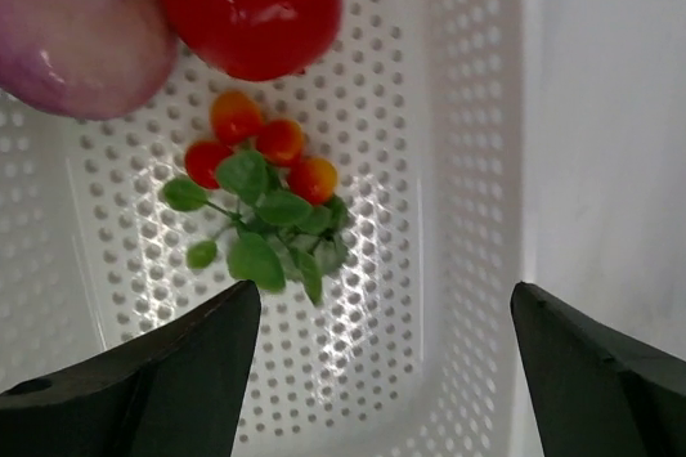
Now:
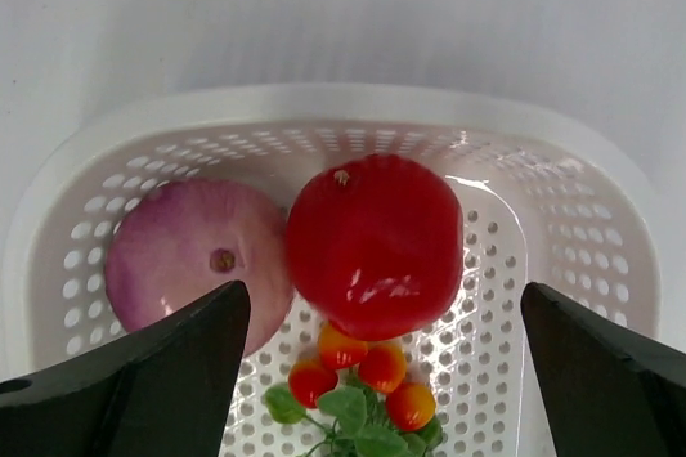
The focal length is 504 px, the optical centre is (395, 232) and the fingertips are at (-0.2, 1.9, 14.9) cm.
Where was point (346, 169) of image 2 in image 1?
out of view
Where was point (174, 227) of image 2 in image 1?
out of view
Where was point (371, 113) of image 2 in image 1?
out of view
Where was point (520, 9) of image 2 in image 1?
out of view
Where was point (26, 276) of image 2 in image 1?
out of view
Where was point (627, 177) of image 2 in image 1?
out of view
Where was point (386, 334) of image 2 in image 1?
[276, 69]
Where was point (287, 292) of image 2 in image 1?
[167, 40]
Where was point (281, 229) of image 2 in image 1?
out of view
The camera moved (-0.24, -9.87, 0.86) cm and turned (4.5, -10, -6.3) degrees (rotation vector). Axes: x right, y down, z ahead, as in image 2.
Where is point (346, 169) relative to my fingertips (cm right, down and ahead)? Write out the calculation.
Same point in image 1: out of view, so can't triangulate
Estimated depth ≈ 20.1 cm
Right of the camera = (x - centre x) * depth / focal length = (346 - 395) * 20.1 / 504 = -2.0 cm
Down from the camera = (y - centre y) * depth / focal length = (169 - 232) * 20.1 / 504 = -2.5 cm
Offset = (right, down, depth) - fingertips = (-2.0, -2.5, 20.1) - (-0.2, 1.9, 14.9) = (-1.8, -4.4, 5.2) cm
Is that point where the fingertips would close? no
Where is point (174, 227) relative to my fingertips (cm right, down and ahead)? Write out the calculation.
Same point in image 1: out of view, so can't triangulate
Estimated depth ≈ 19.4 cm
Right of the camera = (x - centre x) * depth / focal length = (174 - 395) * 19.4 / 504 = -8.5 cm
Down from the camera = (y - centre y) * depth / focal length = (227 - 232) * 19.4 / 504 = -0.2 cm
Offset = (right, down, depth) - fingertips = (-8.5, -0.2, 19.4) - (-0.2, 1.9, 14.9) = (-8.3, -2.1, 4.5) cm
Is that point where the fingertips would close? no
